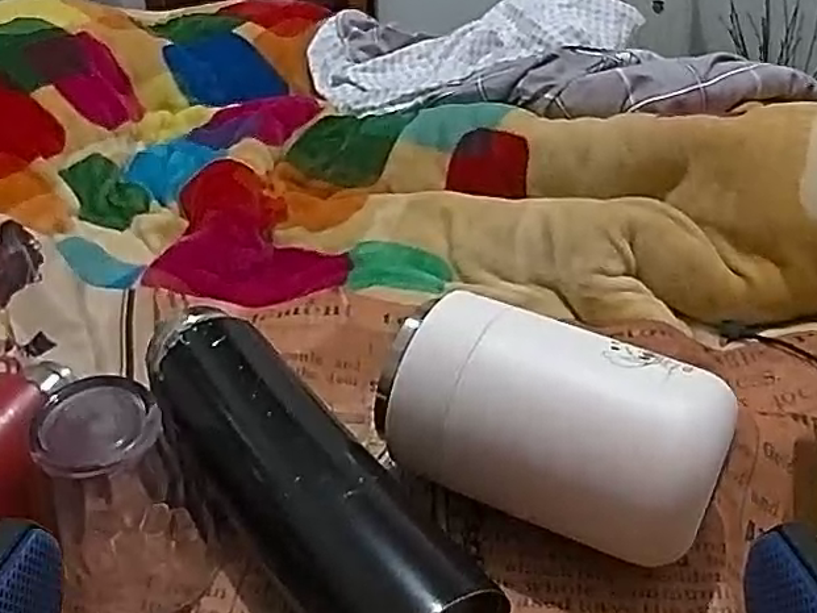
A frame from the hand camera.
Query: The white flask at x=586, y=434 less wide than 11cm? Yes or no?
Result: Yes.
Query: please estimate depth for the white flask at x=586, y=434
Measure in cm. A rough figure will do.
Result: 29cm.
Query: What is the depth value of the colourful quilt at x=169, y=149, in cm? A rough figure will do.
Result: 90cm.
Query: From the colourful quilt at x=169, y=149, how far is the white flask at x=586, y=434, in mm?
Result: 728mm.
